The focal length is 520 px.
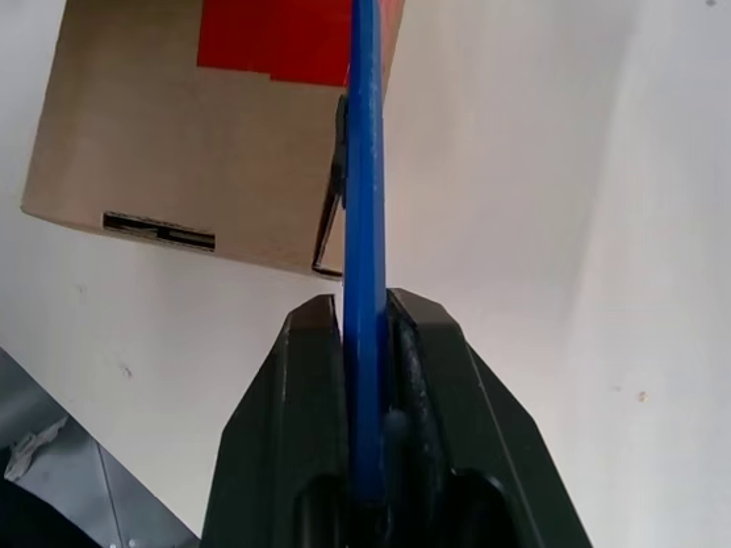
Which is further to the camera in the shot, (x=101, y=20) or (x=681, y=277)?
(x=681, y=277)

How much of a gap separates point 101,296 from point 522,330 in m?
0.17

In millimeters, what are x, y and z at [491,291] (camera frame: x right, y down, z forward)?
(45, 6, 190)

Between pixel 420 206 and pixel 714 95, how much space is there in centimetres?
10.8

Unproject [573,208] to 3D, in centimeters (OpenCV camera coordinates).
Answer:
(7.4, -2.4, 18.7)

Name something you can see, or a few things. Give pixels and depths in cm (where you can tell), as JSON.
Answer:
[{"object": "cutter", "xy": [364, 200], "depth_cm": 8.6}, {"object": "tape", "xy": [272, 11]}]

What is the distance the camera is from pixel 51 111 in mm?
140

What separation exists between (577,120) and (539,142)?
1.5 centimetres

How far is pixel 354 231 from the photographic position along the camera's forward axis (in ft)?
0.27

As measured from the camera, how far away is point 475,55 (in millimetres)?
190

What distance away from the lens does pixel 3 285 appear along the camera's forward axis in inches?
8.38

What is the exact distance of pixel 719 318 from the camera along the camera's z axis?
18.0cm

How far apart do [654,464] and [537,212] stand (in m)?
0.10

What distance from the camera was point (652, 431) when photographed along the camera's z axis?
18.3 cm

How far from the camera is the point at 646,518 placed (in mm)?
183

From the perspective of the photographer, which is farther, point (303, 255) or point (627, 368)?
point (627, 368)

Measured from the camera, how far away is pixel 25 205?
138mm
